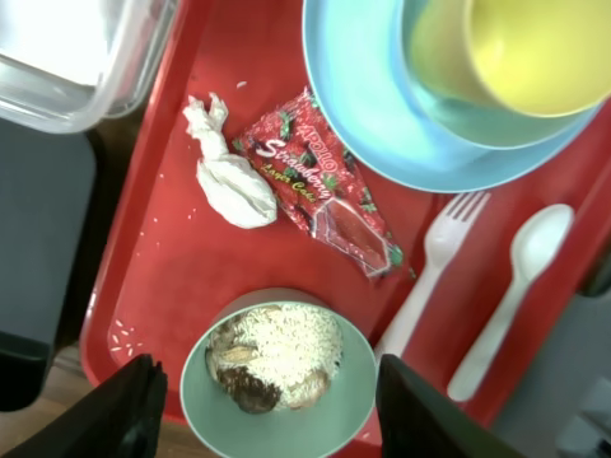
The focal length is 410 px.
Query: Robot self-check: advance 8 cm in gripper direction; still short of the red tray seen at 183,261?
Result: Yes.
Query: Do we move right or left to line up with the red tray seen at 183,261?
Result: Left.
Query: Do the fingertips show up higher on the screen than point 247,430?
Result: Yes.
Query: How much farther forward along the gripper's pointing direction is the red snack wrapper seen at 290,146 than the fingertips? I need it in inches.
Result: 7.0 in.
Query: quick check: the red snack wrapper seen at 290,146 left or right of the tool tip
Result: Right.
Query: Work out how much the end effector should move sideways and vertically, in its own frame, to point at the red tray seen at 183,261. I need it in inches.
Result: Left: 2.2 in, then down: 2.6 in.
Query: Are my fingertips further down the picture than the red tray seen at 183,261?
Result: Yes.
